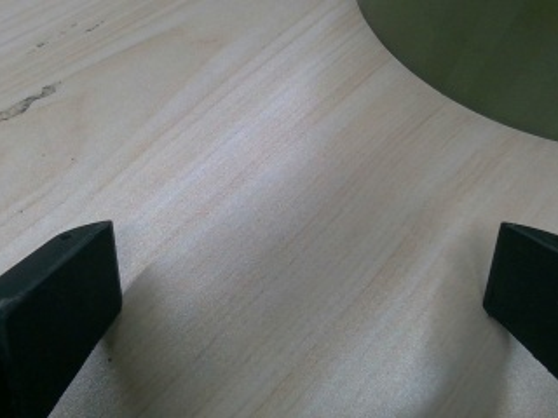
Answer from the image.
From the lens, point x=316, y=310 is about 99 mm away.
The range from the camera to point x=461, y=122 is 127 mm.
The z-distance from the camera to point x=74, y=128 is 122 mm.
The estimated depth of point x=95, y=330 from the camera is 74 mm.
